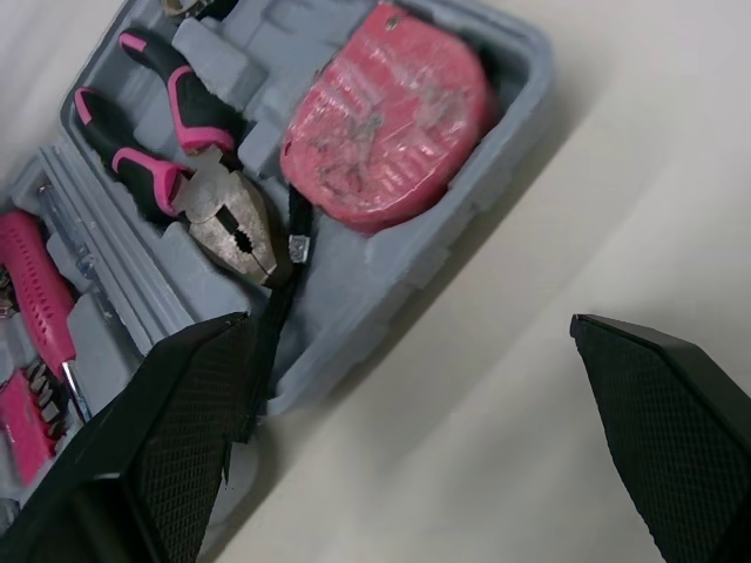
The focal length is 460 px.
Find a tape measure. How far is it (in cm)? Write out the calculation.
Location: (386, 110)
Edges: (326, 213), (451, 34)
Span in pixels = √((451 − 326)² + (213 − 34)²) = 218 px
True span ≈ 5.5 cm
Distance = focal length × true span / span in pixels = 460 × 5.5 / 218 = 11.6 cm
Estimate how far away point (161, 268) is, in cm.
15.8
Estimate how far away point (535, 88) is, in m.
0.101
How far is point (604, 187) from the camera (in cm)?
10.9
